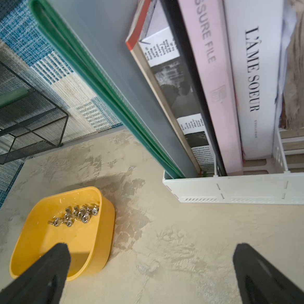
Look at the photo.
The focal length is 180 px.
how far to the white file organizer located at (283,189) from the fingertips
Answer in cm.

22.2

